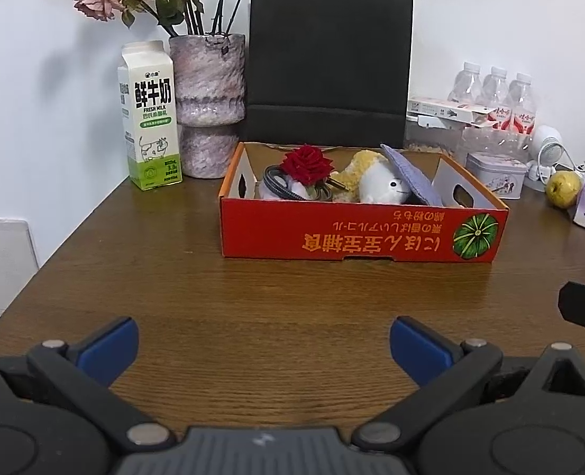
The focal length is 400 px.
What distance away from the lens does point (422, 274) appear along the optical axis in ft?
1.355

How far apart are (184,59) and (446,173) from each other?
0.440m

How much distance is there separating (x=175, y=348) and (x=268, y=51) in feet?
1.492

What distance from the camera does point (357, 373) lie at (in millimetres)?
289

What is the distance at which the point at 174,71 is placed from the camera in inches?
22.02

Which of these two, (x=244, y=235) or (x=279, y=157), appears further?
(x=279, y=157)

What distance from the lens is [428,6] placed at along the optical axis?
60.3 cm

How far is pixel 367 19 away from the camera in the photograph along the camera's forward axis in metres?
0.524

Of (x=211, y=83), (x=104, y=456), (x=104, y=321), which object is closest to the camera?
(x=104, y=456)

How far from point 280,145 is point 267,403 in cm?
44.2

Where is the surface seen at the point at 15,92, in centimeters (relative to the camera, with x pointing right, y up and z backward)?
(-60.0, 31.4, -66.1)

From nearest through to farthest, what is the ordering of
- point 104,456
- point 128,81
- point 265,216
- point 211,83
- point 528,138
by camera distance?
point 104,456 < point 265,216 < point 128,81 < point 211,83 < point 528,138

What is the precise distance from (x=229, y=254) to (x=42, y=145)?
604 millimetres

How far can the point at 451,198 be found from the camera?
55.3 cm

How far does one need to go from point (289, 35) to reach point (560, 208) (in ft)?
1.868

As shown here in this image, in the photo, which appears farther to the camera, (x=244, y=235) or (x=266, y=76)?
(x=266, y=76)

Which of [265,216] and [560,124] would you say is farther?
[560,124]

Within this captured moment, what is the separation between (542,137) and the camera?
2.146ft

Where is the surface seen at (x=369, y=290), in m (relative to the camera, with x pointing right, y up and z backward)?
(0.077, -0.053, -0.385)

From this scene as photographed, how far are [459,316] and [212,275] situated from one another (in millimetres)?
250

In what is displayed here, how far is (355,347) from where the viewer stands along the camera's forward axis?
31.3cm

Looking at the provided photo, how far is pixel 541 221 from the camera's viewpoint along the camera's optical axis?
558 mm

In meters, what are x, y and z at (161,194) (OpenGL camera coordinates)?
(-0.203, 0.067, -0.585)
